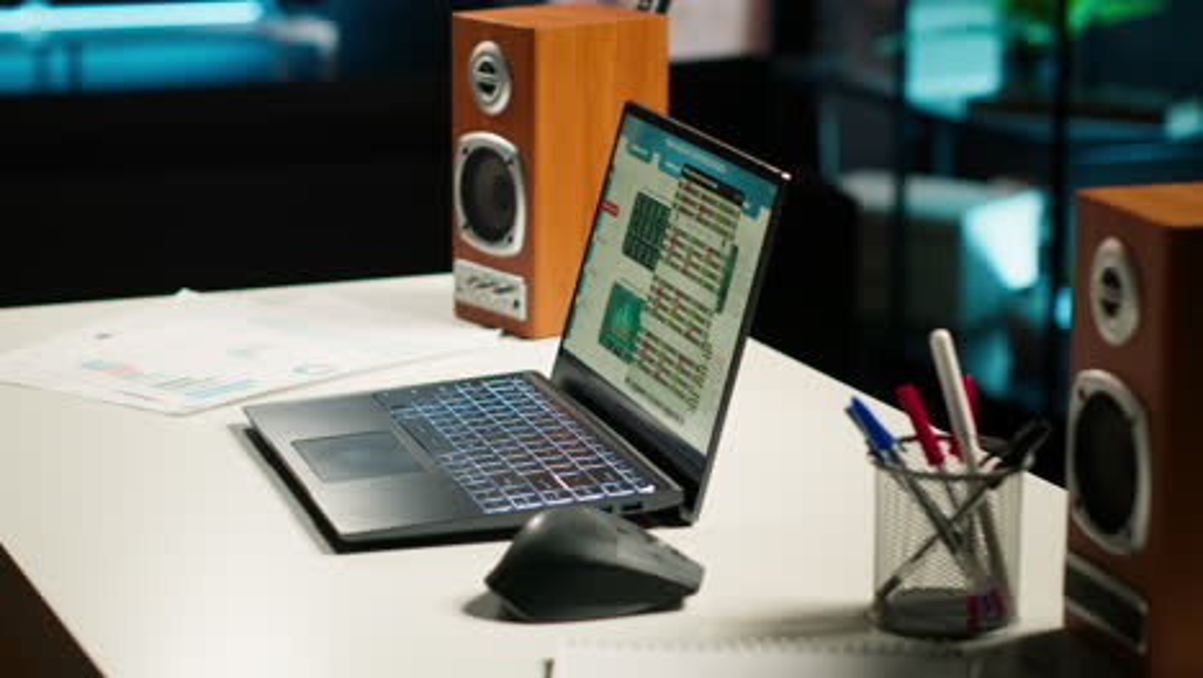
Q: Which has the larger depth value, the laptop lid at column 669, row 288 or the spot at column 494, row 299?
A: spot at column 494, row 299
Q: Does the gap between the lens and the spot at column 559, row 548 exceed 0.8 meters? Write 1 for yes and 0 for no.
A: 1
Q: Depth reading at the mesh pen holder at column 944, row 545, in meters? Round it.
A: 1.5
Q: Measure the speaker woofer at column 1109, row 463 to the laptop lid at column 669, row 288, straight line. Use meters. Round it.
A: 0.4
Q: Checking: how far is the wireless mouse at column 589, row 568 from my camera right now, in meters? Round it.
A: 1.5
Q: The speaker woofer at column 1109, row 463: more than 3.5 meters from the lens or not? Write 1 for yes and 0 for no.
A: 0
